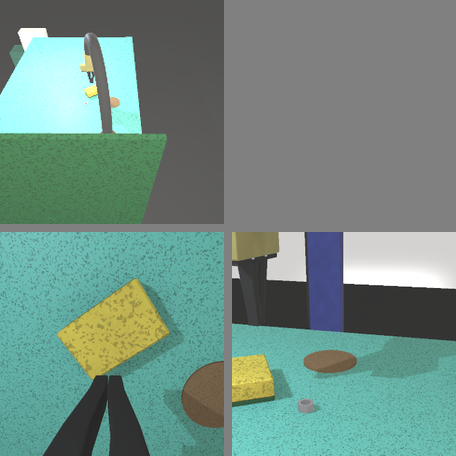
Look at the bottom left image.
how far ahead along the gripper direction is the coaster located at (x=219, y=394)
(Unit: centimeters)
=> 9.1
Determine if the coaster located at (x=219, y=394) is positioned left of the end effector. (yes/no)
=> No.
